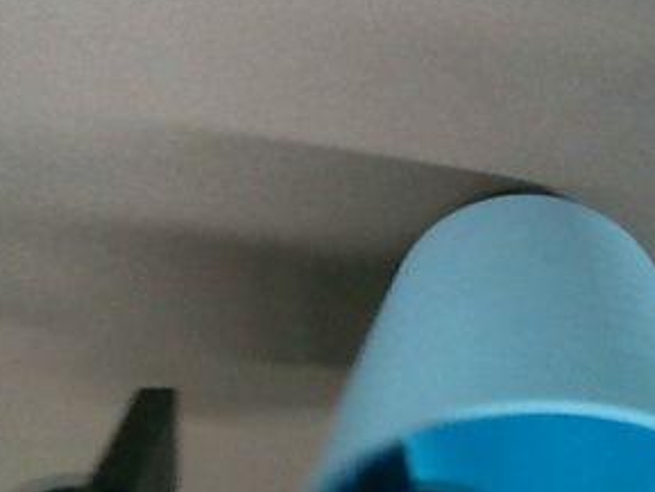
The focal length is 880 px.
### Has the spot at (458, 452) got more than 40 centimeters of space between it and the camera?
no

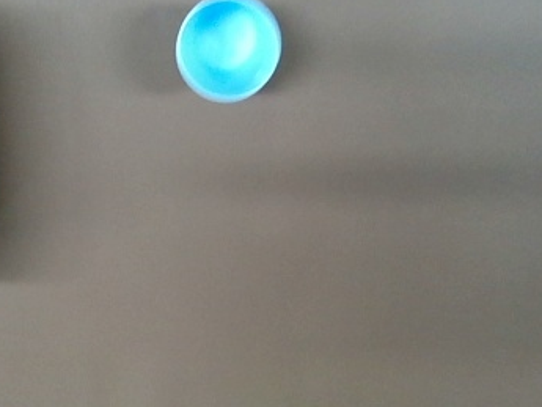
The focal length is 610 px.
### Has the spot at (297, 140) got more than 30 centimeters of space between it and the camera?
yes

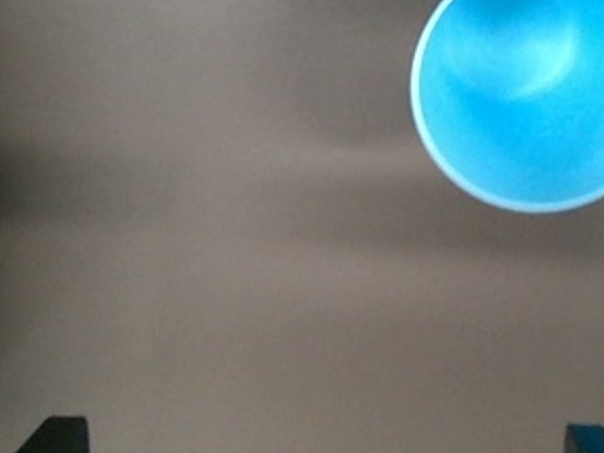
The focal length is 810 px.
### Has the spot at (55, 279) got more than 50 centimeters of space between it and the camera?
no

